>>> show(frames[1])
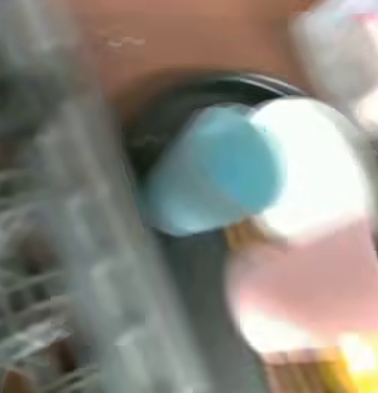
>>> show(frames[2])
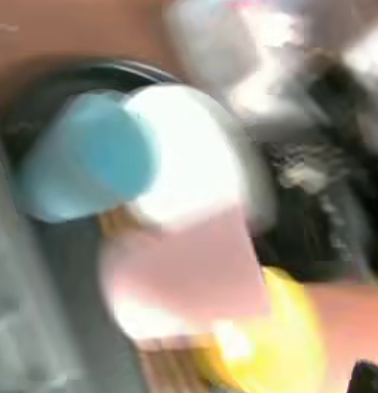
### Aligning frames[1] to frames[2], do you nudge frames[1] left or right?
left

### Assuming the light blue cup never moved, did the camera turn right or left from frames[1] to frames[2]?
right

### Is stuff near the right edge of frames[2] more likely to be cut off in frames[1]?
yes

